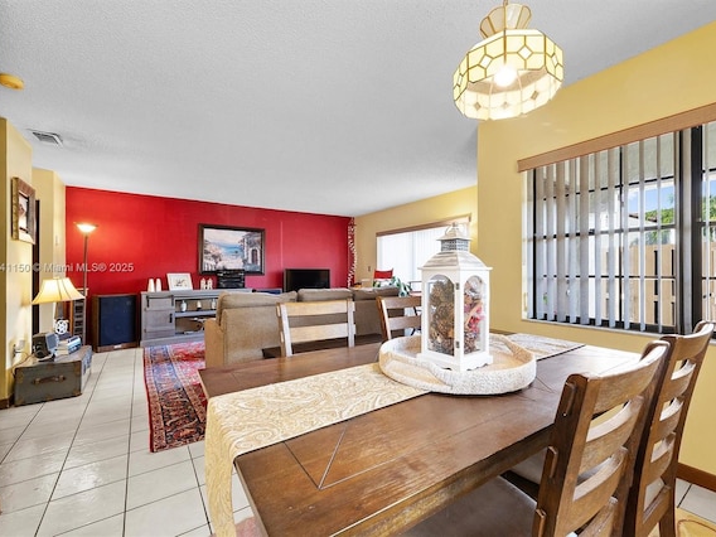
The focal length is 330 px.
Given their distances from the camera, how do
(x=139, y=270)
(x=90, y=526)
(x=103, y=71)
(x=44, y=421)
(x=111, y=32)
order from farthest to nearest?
(x=139, y=270) → (x=44, y=421) → (x=103, y=71) → (x=111, y=32) → (x=90, y=526)

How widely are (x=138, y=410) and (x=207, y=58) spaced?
8.83 ft

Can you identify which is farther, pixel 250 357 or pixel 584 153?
pixel 250 357

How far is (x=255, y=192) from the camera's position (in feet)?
17.5

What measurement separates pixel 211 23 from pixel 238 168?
2.47 metres

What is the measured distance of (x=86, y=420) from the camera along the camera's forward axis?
2.64 m

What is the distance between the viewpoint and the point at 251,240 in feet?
21.2

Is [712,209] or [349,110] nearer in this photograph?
[712,209]

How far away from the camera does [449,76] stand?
2.20 metres

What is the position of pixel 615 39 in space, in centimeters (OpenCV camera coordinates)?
(145, -129, 180)

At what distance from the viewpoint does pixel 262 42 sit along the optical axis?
6.28ft

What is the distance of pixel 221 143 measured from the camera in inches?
132

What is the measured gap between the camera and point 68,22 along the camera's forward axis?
1.81 meters

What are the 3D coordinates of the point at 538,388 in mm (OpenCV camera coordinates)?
(587, 389, 1047)

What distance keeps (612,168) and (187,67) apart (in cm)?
279

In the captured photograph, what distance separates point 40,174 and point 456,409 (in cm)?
546

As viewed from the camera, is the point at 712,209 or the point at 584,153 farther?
the point at 584,153

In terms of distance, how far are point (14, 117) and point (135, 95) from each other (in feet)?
4.15

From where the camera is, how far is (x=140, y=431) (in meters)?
2.45

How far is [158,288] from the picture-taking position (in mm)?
5491

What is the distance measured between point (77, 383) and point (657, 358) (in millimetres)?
4039

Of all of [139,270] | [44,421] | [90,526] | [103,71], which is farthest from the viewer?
[139,270]

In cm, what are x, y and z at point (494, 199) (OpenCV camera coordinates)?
(118, -59, 280)
